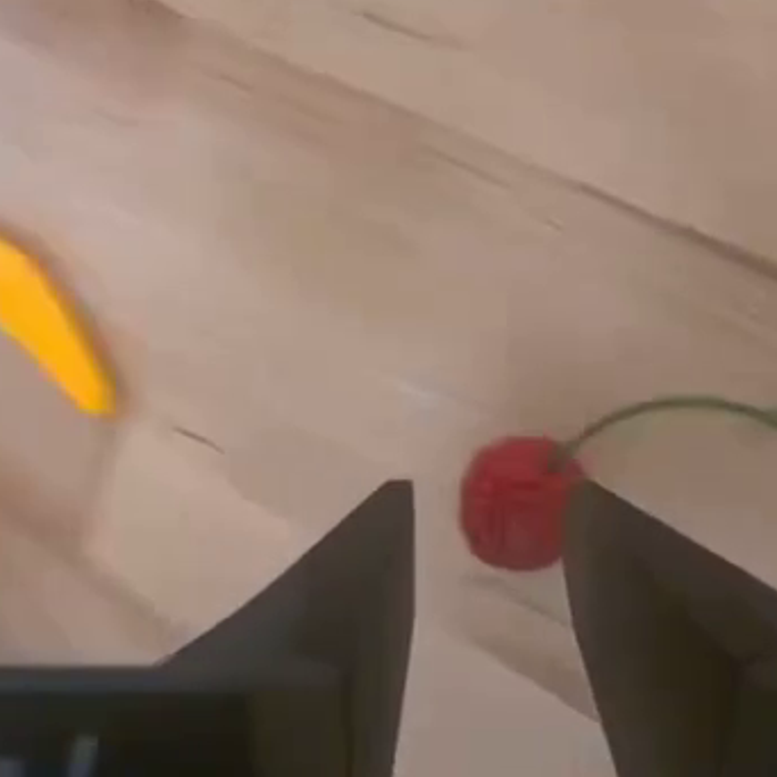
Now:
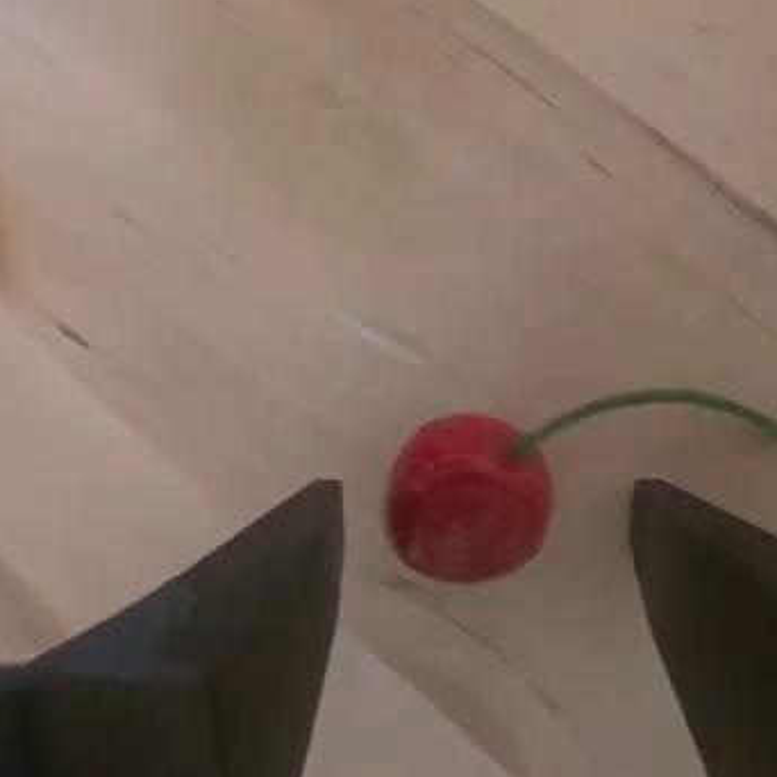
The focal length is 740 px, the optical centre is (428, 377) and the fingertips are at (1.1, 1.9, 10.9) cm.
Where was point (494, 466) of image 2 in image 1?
[540, 473]
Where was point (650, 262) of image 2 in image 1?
[627, 294]
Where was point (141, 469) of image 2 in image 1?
[266, 530]
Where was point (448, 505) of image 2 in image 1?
[507, 510]
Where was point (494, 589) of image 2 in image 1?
[551, 570]
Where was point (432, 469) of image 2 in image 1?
[491, 483]
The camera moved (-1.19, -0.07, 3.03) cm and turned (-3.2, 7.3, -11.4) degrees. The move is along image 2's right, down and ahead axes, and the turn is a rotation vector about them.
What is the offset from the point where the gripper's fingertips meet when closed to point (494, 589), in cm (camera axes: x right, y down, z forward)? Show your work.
Same point in image 1: (551, 570)
Lens distortion: small
Without the rotation = (551, 570) rotated by (3.2, -7.3, 11.4) degrees = (420, 536)
Disparity in x = 420 - 494 = -74 px
Pixels from centre = 420 - 428 = -8 px
Depth = (focal length * move right - pixels from centre * move ahead) / disparity = (740 * (-1.19) - (-8) * 3.03) / (-74) = (-880.6 - (-24.24)) / (-74) = -856.36 / (-74) = 11.6 cm
Right of the camera = (x - centre x) * depth / focal length = (494 - 428) * 11.6 / 740 = 1.0 cm
Down from the camera = (y - centre y) * depth / focal length = (589 - 377) * 11.6 / 740 = 3.3 cm
From the fingertips = (right, down, depth) - fingertips = (1.0, 3.3, 11.6) - (1.1, 1.9, 10.9) = (-0.1, 1.4, 0.7) cm
Between the fingers? maybe
